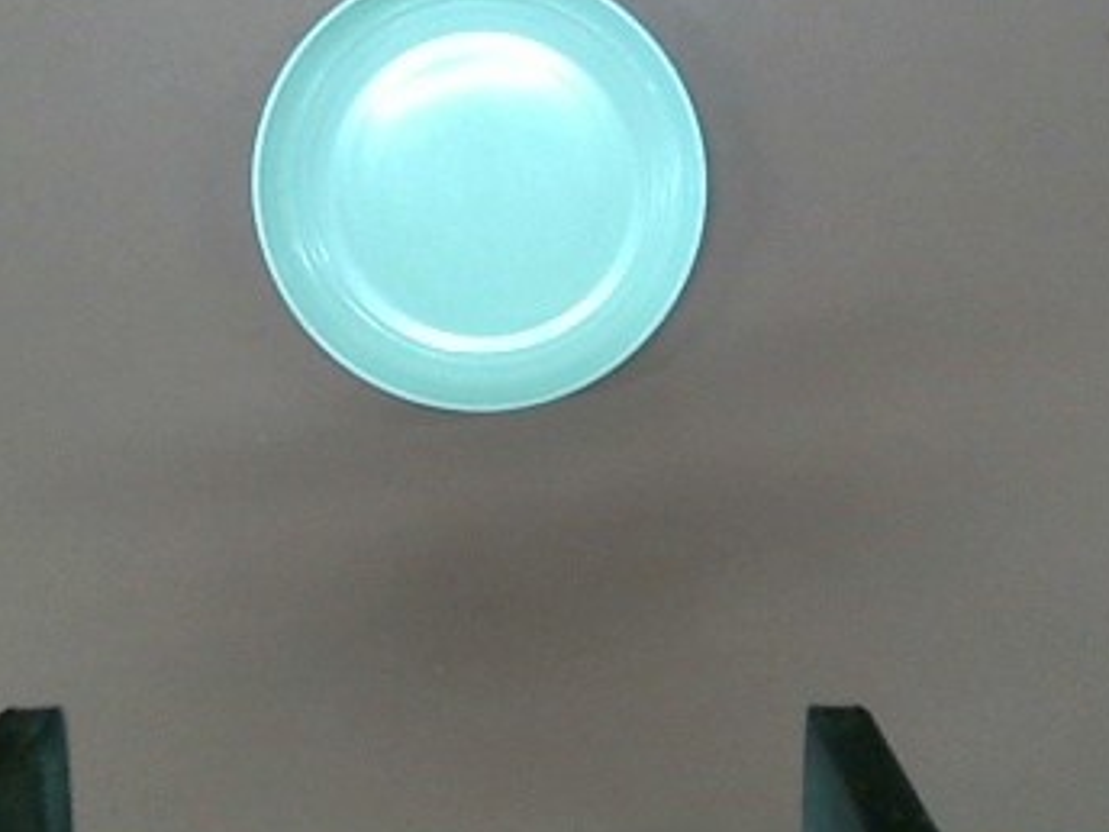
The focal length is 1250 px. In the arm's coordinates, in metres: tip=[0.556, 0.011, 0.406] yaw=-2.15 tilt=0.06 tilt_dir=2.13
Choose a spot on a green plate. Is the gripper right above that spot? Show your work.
Green plate: at (478, 166)
Going straight down, the gripper lands at: (518, 276)
Offset right in the picture ≈ -0.017 m
Offset up in the picture ≈ 0.050 m
Picture right, in the arm's axes = (cos(yaw), sin(yaw)) = (cos(-2.15), sin(-2.15)) = (-0.547, -0.837)
Picture up, in the arm's axes = (-sin(yaw), cos(yaw)) = (0.837, -0.547)
Move = offset right × picture right + offset up × picture up = -0.017 × (-0.547, -0.837) + 0.050 × (0.837, -0.547) = (0.051, -0.013) m
New position = tip + move = (0.556, 0.011) + (0.051, -0.013) = (0.607, -0.002) m
Distance to move = √(0.051² + (-0.013)²) = 0.053 m
Lined up (within 0.02 m)? 0.053 ≥ 0.02, so no
